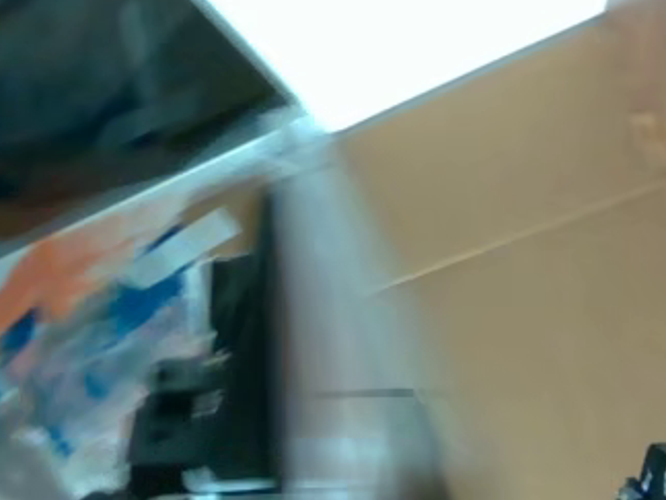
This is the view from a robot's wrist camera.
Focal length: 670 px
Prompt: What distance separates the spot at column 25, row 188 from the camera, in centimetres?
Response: I'd estimate 99 cm.

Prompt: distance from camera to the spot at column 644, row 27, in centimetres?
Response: 69 cm or so.

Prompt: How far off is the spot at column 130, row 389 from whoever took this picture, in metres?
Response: Approximately 0.89 m.

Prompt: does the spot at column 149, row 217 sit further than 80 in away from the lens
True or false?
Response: False.

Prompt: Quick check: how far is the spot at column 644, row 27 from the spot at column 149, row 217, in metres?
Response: Roughly 0.64 m in a straight line.

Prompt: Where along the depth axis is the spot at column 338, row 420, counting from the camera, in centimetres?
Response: Close to 18 cm.

